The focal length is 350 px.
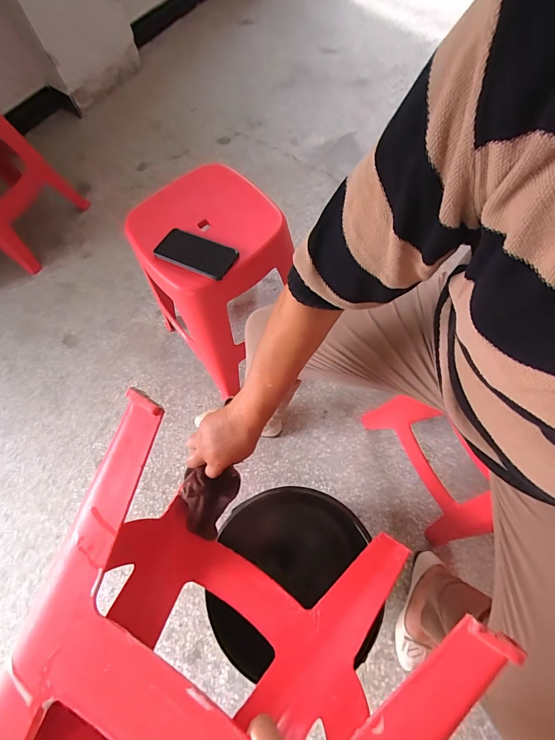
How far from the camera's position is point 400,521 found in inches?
36.12

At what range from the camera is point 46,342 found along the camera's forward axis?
3.972ft

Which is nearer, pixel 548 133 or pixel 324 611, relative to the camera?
pixel 548 133

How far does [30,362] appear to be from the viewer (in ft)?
3.93

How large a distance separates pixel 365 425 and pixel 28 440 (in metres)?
1.01

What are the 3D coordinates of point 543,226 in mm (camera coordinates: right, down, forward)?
(142, -77, 190)

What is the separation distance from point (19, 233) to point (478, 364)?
162.2cm

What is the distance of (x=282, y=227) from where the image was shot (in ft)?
2.33

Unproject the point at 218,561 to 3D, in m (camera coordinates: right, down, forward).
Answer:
(-0.100, 0.324, 0.599)

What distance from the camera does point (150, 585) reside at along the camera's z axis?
549 mm

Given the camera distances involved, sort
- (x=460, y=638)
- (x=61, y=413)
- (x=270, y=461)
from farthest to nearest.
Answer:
(x=61, y=413) > (x=270, y=461) > (x=460, y=638)

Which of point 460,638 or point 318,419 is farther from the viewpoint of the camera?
point 318,419

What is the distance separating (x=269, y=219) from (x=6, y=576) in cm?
112.6

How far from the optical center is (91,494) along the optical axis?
0.32 m

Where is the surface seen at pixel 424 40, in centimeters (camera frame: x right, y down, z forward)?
(66.4, -148.9, 160.2)

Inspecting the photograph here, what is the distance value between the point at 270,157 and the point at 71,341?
1.04 m

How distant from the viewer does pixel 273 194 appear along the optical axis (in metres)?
1.33

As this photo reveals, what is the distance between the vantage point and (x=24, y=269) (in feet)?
4.51

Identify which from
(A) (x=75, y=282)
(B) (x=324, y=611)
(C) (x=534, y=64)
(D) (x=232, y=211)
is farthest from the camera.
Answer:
(A) (x=75, y=282)

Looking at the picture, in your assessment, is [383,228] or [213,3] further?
[213,3]

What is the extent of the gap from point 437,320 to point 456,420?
0.14m

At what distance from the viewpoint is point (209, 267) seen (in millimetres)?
687

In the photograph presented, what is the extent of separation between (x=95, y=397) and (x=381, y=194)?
110.8cm
